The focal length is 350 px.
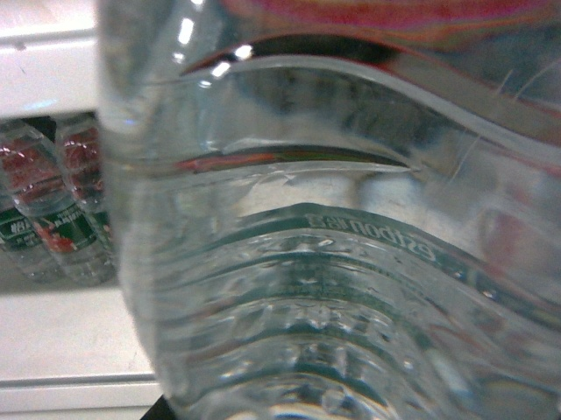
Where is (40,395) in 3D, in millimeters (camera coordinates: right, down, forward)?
(-230, 167, 329)

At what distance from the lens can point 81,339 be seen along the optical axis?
14.50 inches

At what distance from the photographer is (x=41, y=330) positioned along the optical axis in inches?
15.00

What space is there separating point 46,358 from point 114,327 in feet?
0.218

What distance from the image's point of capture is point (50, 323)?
0.387 m

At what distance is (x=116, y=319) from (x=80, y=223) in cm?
11.1

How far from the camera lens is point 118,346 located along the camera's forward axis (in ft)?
1.176

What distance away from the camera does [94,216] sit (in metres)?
0.356

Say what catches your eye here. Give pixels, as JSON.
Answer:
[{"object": "water bottle", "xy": [332, 245]}]

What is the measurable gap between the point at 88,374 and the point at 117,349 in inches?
1.28

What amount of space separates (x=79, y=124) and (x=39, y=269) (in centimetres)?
19.1

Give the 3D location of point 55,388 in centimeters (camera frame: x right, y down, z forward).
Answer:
(-21.8, 16.1, 33.0)

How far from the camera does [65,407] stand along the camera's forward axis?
1.068 feet

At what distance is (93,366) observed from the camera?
0.344 meters

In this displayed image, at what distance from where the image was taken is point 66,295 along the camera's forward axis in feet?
1.364
